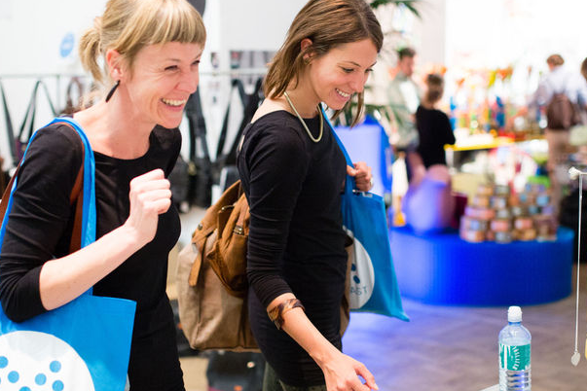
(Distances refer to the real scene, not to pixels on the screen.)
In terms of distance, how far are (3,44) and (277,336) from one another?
4127mm

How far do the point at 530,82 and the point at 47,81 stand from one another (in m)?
5.71

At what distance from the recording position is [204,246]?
2126 millimetres

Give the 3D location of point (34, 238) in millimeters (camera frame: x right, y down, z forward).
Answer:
(-425, 71, 1417)

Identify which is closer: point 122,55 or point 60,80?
point 122,55

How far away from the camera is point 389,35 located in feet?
22.2

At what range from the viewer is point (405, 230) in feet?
22.2

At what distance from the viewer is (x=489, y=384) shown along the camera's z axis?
4458mm

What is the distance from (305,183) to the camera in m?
1.90

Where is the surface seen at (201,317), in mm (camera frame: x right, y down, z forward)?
(-227, 304, 2141)

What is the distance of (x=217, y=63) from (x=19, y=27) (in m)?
1.44

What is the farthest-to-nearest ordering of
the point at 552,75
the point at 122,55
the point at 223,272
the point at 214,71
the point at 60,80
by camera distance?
the point at 552,75
the point at 60,80
the point at 214,71
the point at 223,272
the point at 122,55

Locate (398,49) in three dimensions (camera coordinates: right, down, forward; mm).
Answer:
(896, -1246, 7441)

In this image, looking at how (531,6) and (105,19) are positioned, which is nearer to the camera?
(105,19)

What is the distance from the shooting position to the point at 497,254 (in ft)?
20.2

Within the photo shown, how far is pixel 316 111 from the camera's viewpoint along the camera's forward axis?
1.97 m

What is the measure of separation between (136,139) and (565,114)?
6.95 metres

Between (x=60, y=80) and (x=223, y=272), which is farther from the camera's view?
(x=60, y=80)

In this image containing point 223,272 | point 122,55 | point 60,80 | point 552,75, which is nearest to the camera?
point 122,55

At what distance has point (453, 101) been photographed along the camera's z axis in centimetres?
943

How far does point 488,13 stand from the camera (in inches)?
456

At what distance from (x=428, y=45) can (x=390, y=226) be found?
3.18m

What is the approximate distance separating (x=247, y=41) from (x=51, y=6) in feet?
4.71
